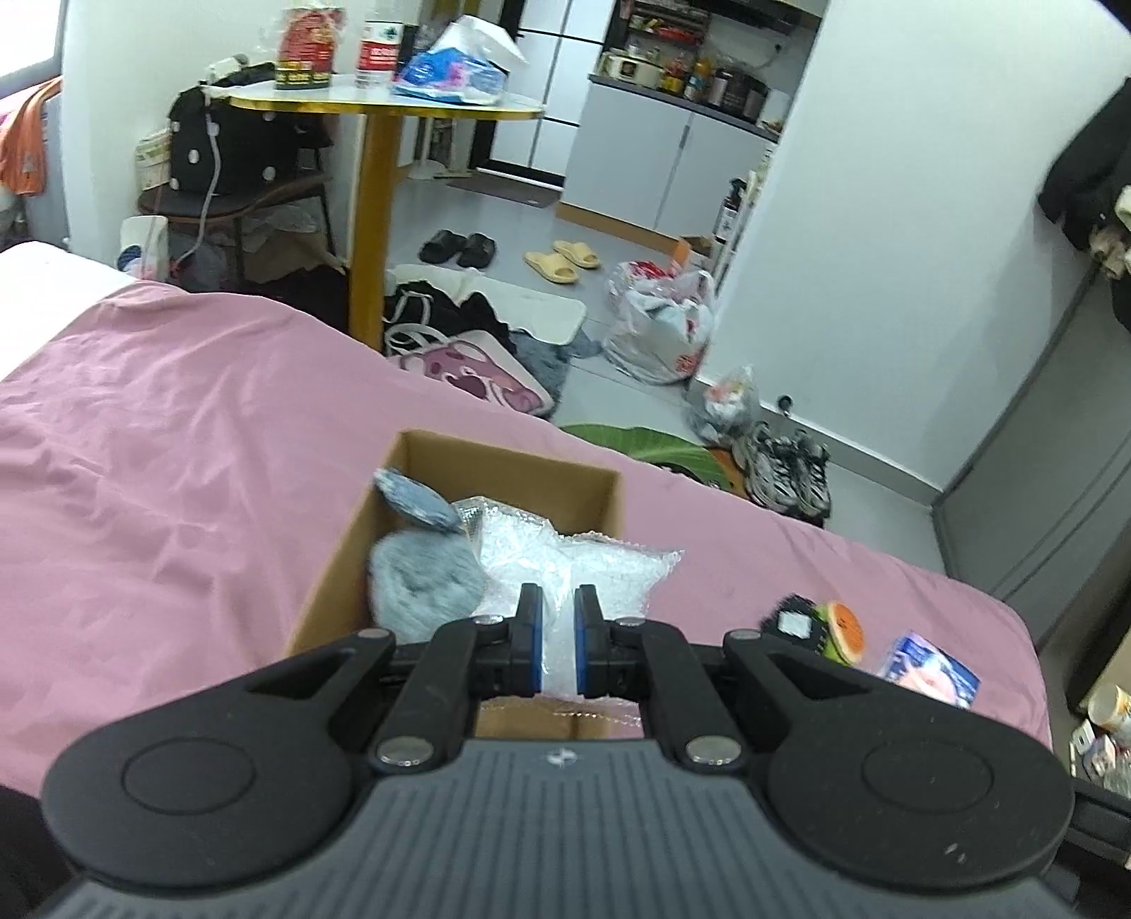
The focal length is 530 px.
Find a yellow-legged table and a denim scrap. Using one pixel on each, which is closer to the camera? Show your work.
Yellow-legged table: pixel (374, 211), depth ≈ 85.7 cm
Denim scrap: pixel (418, 498), depth ≈ 29.3 cm
Depths: 29.3 < 85.7
Closer to the camera: denim scrap
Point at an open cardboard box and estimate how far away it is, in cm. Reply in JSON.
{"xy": [331, 565], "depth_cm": 25.2}
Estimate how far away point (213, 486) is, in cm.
36.6
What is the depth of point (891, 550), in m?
1.218
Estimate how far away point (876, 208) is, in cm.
100.0
